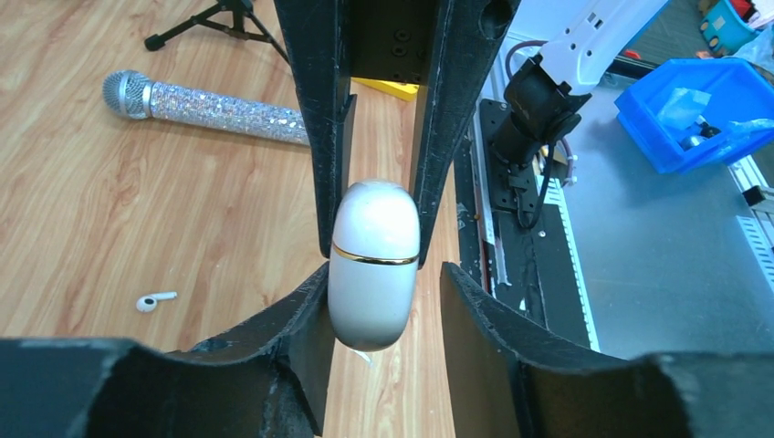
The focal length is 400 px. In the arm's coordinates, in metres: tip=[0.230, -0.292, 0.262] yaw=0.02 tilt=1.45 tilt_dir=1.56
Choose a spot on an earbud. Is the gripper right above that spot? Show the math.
Earbud: at (149, 301)
Spot straight below the gripper: (390, 268)
Offset right in the picture: about -0.167 m
Offset up in the picture: about 0.058 m (measured parallel to the ground, though from here the point appears below the landing spot)
Picture right, in the arm's axes = (cos(yaw), sin(yaw)) = (cos(0.02), sin(0.02)) = (1.000, 0.020)
Picture up, in the arm's axes = (-sin(yaw), cos(yaw)) = (-0.020, 1.000)
Move = offset right * picture right + offset up * picture up = -0.167 * (1.000, 0.020) + 0.058 * (-0.020, 1.000) = (-0.168, 0.055) m
Target = tip + move = (0.230, -0.292) + (-0.168, 0.055) = (0.062, -0.237) m
Distance to move = sqrt((-0.168)^2 + 0.055^2) = 0.177 m
Lined up (within 0.02 m)? 0.177 >= 0.02, so no
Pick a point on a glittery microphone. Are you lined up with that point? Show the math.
Glittery microphone: at (138, 98)
Spot straight below the gripper: (390, 268)
Offset right in the picture: about -0.229 m
Offset up in the picture: about 0.262 m
Picture right, in the arm's axes = (cos(yaw), sin(yaw)) = (cos(0.02), sin(0.02)) = (1.000, 0.020)
Picture up, in the arm's axes = (-sin(yaw), cos(yaw)) = (-0.020, 1.000)
Move = offset right * picture right + offset up * picture up = -0.229 * (1.000, 0.020) + 0.262 * (-0.020, 1.000) = (-0.234, 0.257) m
Target = tip + move = (0.230, -0.292) + (-0.234, 0.257) = (-0.004, -0.035) m
Distance to move = sqrt((-0.234)^2 + 0.257^2) = 0.348 m
Lined up (within 0.02 m)? 0.348 >= 0.02, so no
